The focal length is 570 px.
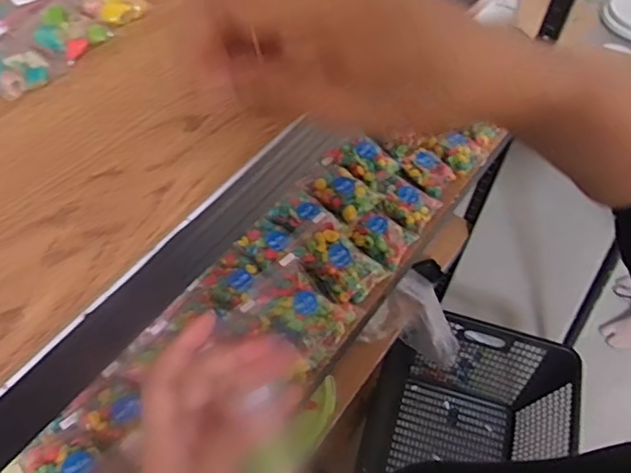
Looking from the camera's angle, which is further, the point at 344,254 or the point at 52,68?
the point at 344,254

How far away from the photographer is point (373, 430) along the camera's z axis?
134.8 cm

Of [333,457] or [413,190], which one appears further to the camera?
[333,457]

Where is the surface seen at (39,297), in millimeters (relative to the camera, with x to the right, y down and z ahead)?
(-112, 25, 237)

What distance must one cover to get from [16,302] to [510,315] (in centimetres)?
152.7

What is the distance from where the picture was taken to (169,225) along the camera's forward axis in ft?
0.86

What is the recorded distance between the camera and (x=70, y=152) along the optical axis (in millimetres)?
282

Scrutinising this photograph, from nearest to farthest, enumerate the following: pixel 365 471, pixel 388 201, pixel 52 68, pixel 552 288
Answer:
pixel 52 68, pixel 388 201, pixel 365 471, pixel 552 288

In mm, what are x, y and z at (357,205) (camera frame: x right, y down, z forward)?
(56, -40, 749)

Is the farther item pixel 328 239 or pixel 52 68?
pixel 328 239

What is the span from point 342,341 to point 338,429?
1.467ft

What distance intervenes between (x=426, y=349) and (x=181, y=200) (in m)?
0.87

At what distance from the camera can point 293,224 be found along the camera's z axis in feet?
2.38

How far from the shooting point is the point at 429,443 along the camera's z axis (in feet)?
4.56

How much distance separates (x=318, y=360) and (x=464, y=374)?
83.5cm

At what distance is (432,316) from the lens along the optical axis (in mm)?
1016

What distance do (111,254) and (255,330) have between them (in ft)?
1.37

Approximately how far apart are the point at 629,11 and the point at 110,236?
4.010 ft

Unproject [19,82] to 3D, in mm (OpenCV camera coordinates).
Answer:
(-147, -77, 291)

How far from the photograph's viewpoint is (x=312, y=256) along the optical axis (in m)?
0.70

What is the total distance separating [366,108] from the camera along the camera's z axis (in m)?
0.22

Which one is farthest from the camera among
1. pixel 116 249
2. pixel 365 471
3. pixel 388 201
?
pixel 365 471

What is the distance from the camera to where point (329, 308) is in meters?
0.67
